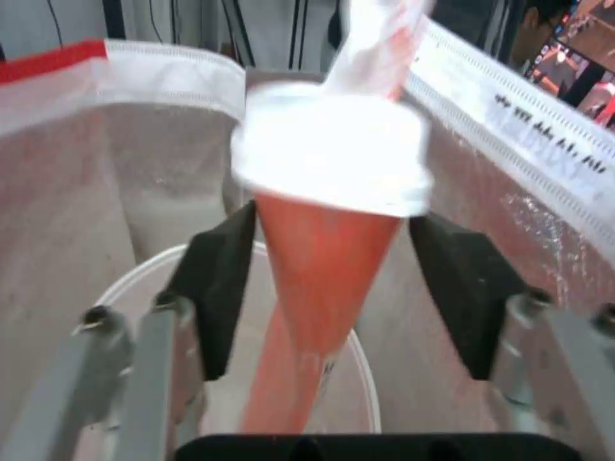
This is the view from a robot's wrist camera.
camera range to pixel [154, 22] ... 52.1 in
